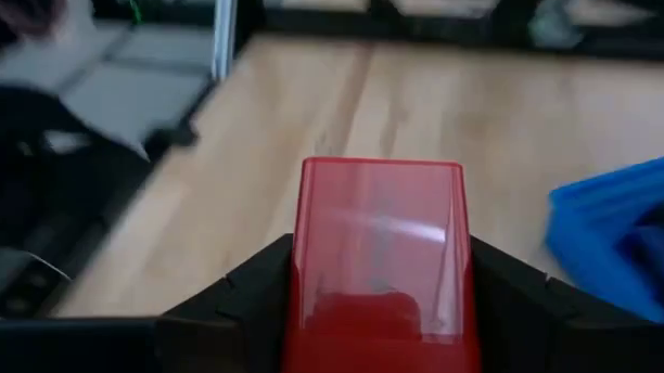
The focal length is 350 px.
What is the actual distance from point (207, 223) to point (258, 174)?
0.223 feet

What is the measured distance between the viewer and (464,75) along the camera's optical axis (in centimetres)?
42.9

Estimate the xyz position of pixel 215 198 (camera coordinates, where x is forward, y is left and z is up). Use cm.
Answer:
(32.7, 10.8, -1.2)

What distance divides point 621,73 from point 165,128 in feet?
1.76

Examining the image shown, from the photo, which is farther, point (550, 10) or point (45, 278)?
point (550, 10)

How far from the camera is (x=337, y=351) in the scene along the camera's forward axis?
73 mm

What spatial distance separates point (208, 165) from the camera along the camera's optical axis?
1.166 ft

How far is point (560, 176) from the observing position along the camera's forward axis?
0.32 metres

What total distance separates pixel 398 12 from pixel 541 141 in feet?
0.83

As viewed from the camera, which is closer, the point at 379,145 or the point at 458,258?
the point at 458,258

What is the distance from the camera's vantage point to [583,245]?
9.08 inches

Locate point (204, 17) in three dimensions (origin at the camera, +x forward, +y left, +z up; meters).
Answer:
(0.540, 0.196, 0.259)

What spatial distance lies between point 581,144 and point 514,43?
0.18m

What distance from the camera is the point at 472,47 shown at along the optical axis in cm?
46.3

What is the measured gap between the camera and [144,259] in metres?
0.29

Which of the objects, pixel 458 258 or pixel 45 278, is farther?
pixel 45 278

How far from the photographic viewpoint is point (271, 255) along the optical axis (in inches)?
3.43
